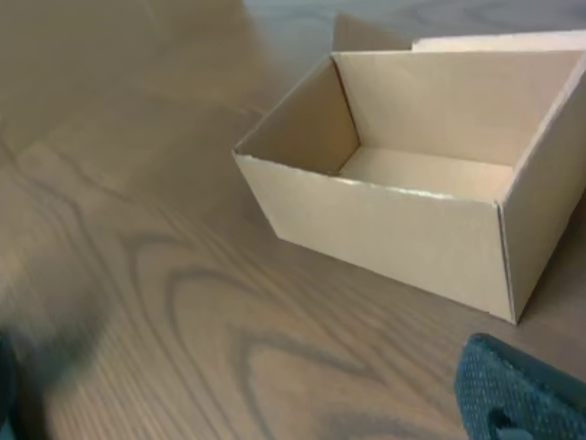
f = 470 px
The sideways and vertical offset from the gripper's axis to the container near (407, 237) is 4.1 in right and 2.5 in down.
